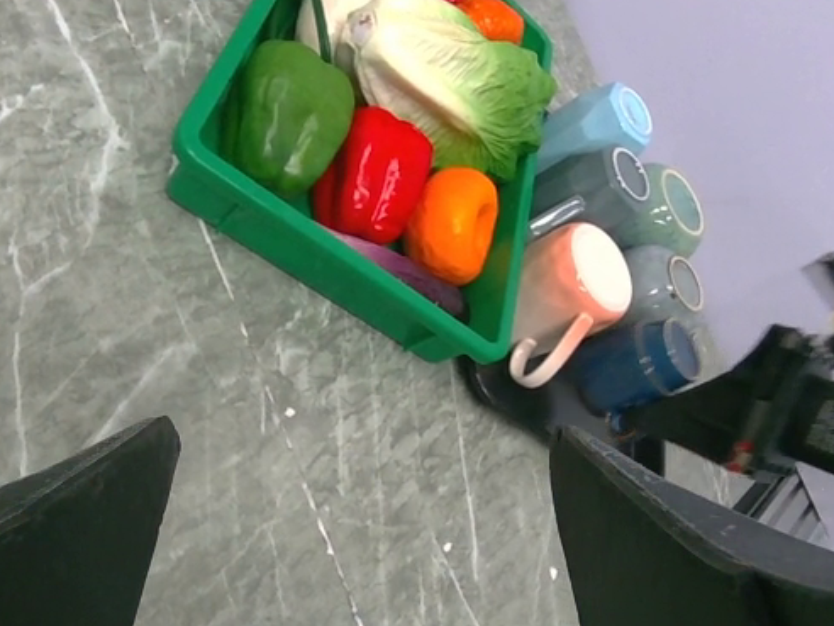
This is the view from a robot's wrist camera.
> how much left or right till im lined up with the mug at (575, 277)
Right 139 mm
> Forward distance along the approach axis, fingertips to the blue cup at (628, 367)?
230 mm
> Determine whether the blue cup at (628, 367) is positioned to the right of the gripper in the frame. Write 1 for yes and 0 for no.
1
